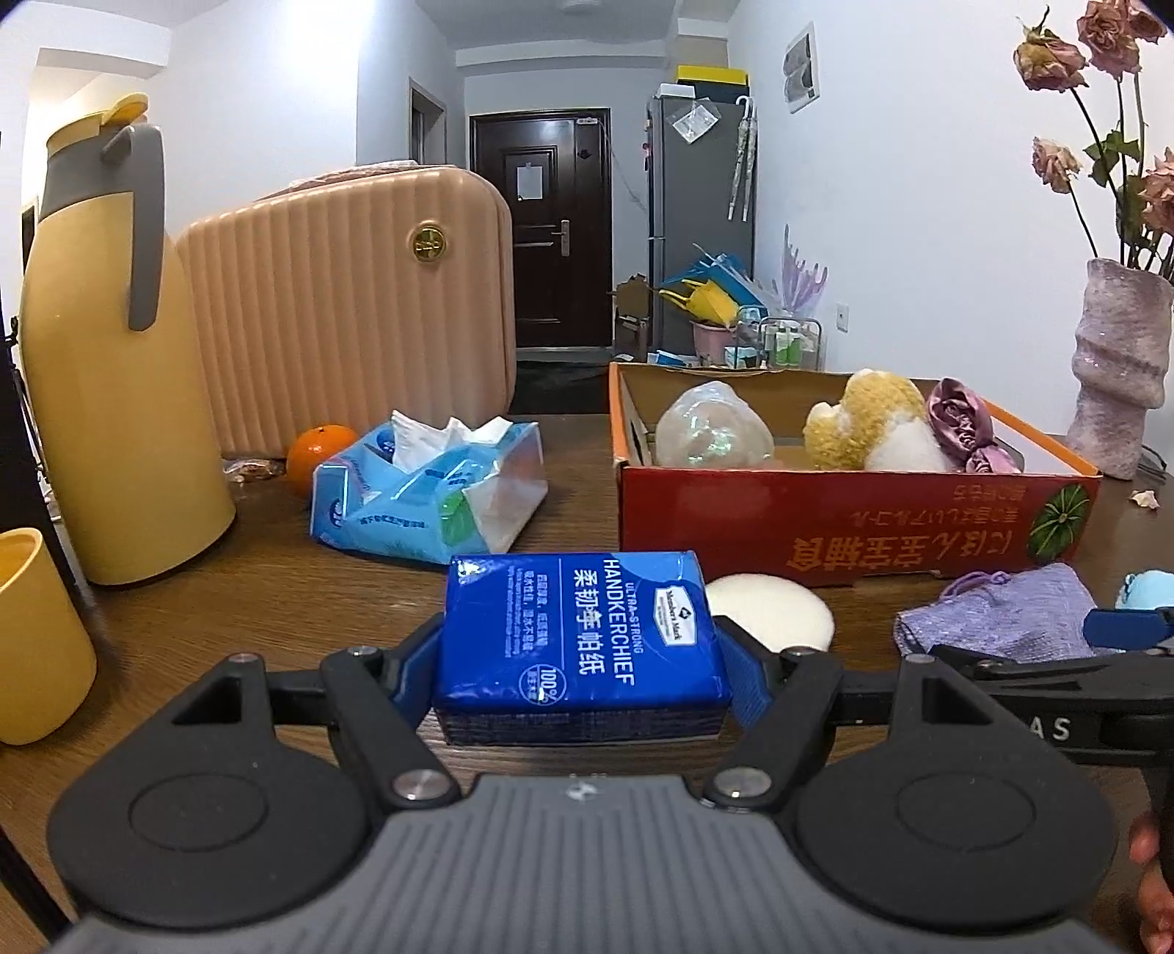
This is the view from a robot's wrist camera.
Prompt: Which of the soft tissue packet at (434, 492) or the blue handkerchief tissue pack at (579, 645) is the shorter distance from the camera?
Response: the blue handkerchief tissue pack

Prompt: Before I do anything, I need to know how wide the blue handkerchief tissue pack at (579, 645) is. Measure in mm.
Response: 68 mm

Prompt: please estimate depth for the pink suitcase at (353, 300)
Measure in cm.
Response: 37.7 cm

